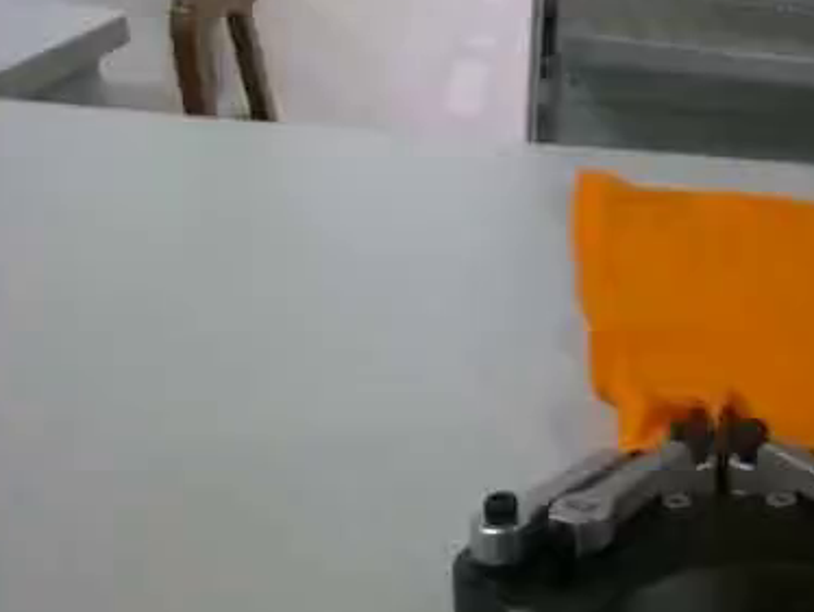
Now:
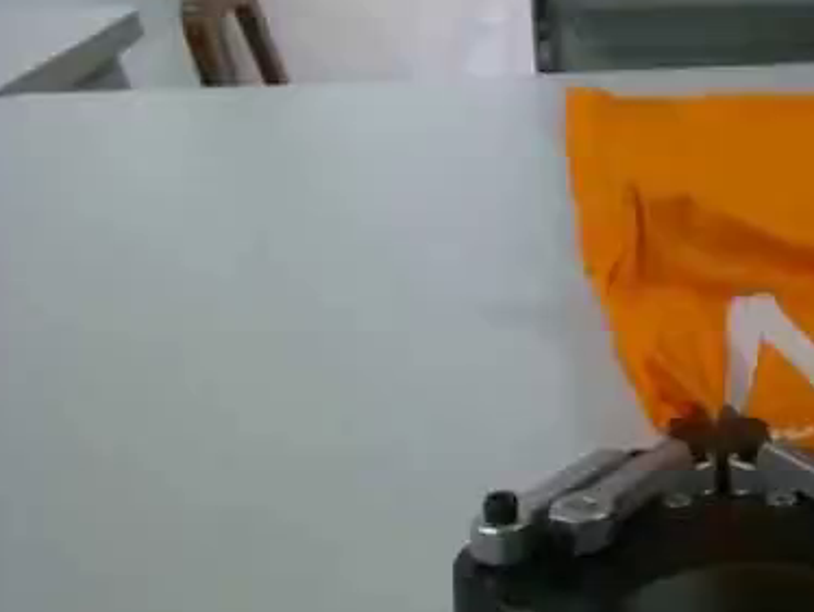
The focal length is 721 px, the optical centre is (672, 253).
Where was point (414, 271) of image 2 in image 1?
[404, 366]
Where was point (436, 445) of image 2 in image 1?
[417, 598]
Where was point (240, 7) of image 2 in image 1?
[232, 13]
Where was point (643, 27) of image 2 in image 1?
[639, 83]
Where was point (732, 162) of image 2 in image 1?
[744, 270]
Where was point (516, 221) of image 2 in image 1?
[517, 315]
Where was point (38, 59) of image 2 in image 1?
[10, 57]
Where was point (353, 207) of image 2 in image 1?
[341, 279]
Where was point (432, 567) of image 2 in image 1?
out of view
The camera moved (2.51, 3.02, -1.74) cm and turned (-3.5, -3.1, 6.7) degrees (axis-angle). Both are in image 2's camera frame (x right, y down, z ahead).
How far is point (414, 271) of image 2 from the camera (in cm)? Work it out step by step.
In image 1: (404, 366)
Lens distortion: small
Without the rotation = (404, 366) rotated by (3.5, 3.1, -6.7) degrees = (462, 347)
Disparity in y = 347 - 271 = 76 px
Pixels from centre = 347 - 253 = 94 px
Depth = (focal length * move down - pixels from centre * move ahead) / disparity = (721 * 3.02 - 94 * (-1.74)) / 76 = (2177.42 - (-163.56)) / 76 = 2340.98 / 76 = 30.8 cm
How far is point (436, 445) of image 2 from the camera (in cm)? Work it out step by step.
In image 1: (417, 598)
Lens distortion: small
Without the rotation = (417, 598) rotated by (3.5, 3.1, -6.7) degrees = (504, 564)
Disparity in y = 564 - 445 = 119 px
Pixels from centre = 564 - 253 = 311 px
Depth = (focal length * move down - pixels from centre * move ahead) / disparity = (721 * 3.02 - 311 * (-1.74)) / 119 = (2177.42 - (-541.14)) / 119 = 2718.56 / 119 = 22.8 cm
